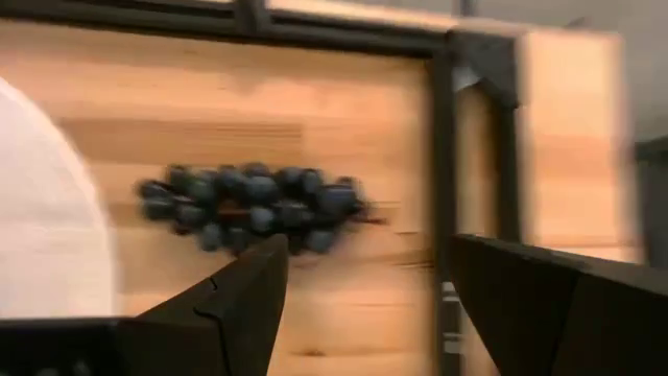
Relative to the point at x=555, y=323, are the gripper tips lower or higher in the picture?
higher
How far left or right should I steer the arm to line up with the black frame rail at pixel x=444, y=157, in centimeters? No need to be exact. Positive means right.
7
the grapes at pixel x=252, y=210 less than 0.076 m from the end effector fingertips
no
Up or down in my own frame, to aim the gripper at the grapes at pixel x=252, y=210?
down
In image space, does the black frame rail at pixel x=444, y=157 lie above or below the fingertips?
above
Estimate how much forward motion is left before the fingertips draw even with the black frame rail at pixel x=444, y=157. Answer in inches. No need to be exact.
6
